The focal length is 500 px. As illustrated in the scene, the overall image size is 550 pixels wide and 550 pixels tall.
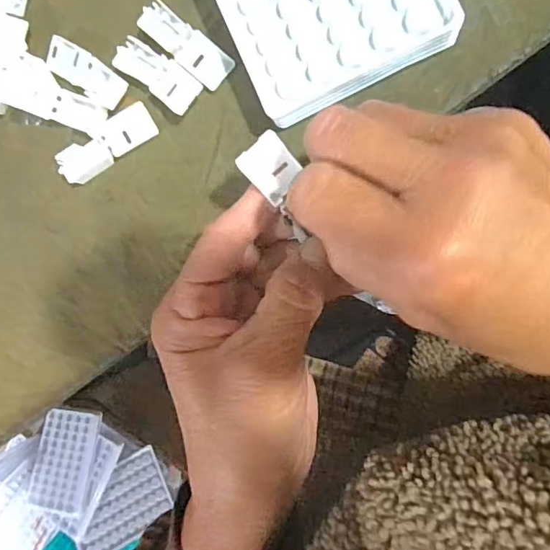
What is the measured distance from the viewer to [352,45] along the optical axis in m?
0.223

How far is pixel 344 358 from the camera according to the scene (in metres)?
0.410

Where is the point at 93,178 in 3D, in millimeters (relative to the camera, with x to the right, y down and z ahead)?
(-100, -54, 270)

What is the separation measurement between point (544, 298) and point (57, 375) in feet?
0.817

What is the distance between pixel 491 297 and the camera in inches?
5.50

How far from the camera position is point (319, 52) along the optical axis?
8.93 inches

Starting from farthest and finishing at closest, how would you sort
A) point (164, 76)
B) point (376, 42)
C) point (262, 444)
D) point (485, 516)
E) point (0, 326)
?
point (0, 326), point (164, 76), point (376, 42), point (262, 444), point (485, 516)

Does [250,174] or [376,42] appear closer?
[250,174]

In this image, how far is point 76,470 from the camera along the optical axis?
696 millimetres

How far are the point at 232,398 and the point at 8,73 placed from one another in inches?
8.65

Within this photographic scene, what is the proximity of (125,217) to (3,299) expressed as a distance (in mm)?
90

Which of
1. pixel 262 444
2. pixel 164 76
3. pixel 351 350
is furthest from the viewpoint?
pixel 351 350

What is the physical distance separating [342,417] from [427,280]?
0.881ft

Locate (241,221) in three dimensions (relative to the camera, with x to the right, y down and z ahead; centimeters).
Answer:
(-1.4, -2.3, 20.7)

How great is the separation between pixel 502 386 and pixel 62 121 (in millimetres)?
300

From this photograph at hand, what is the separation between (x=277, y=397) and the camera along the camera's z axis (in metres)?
0.194

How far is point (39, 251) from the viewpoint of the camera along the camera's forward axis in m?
0.286

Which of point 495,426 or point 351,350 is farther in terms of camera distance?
point 351,350

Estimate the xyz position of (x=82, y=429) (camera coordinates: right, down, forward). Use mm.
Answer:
(-263, 207, 706)

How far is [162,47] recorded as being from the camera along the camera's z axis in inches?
9.96

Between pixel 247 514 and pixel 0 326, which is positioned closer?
pixel 247 514

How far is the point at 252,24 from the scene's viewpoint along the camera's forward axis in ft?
0.762

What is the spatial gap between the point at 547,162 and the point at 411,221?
0.168ft
